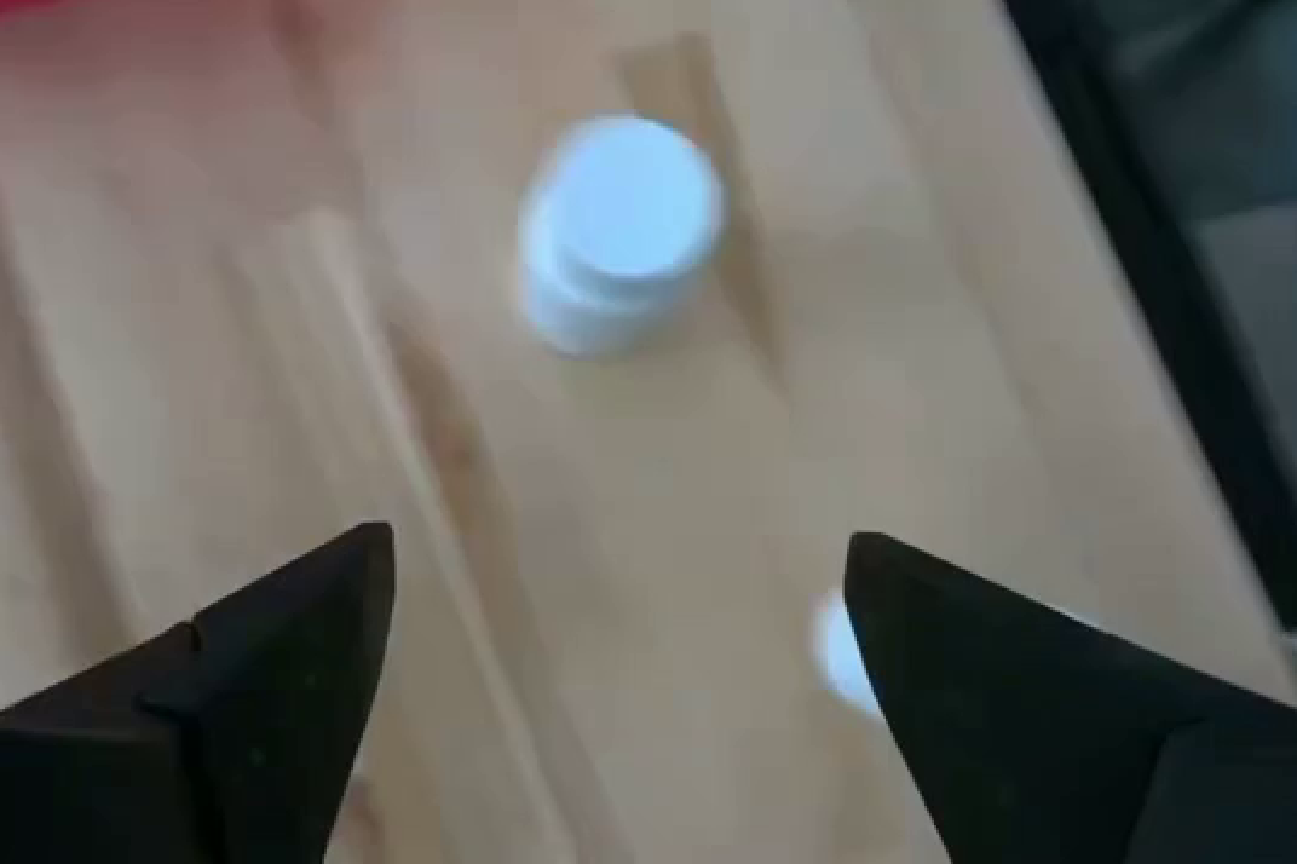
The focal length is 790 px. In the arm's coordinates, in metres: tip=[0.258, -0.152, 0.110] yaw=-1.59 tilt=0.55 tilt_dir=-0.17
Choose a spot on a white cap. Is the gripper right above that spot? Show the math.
White cap: pixel (623, 206)
Spot straight below the gripper: (560, 580)
Gap right in the image: about 0.006 m
Gap up in the image: about 0.077 m
Image right, in the arm's axes = (cos(yaw), sin(yaw)) = (cos(-1.59), sin(-1.59)) = (-0.019, -1.000)
Image up, in the arm's axes = (-sin(yaw), cos(yaw)) = (1.000, -0.019)
Move = gap right * image right + gap up * image up = 0.006 * (-0.019, -1.000) + 0.077 * (1.000, -0.019) = (0.077, -0.007) m
Goal = tip + move = (0.258, -0.152) + (0.077, -0.007) = (0.335, -0.159) m
Distance to move = sqrt(0.077^2 + (-0.007)^2) = 0.077 m
Lined up (within 0.02 m)? 0.077 >= 0.02, so no
